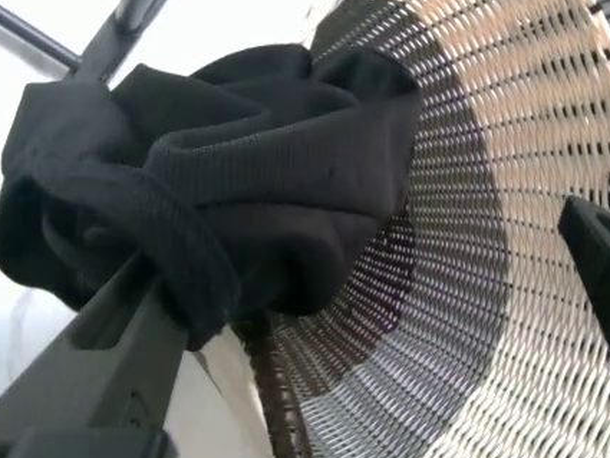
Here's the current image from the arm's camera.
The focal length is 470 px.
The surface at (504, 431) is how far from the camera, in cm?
43.0
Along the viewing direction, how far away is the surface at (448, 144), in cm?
47.2
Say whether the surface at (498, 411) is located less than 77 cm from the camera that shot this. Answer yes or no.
Yes.
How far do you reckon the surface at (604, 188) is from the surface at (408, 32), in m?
0.215
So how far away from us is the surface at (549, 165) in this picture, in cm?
38.7
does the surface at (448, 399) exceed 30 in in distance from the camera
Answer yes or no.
No.
